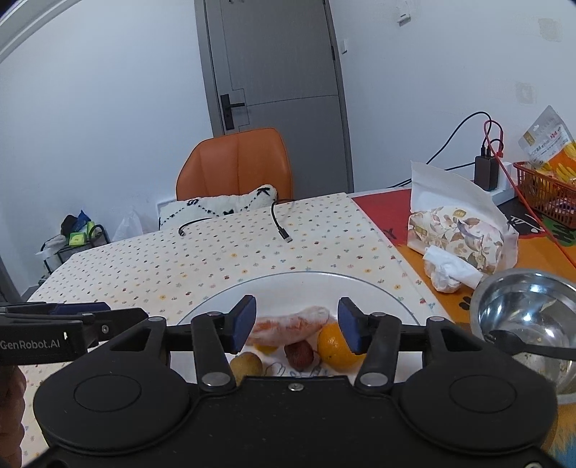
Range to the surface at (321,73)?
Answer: 154.6cm
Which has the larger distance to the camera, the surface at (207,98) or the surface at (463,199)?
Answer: the surface at (207,98)
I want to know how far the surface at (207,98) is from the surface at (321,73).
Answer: 76.0cm
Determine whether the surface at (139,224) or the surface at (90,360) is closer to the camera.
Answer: the surface at (90,360)
